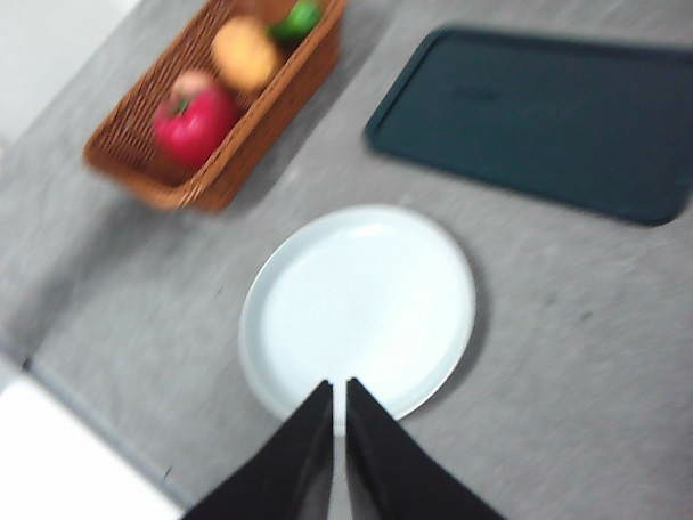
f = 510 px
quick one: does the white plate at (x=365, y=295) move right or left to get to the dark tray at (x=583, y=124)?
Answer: right
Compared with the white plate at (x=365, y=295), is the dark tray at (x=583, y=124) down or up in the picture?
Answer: up
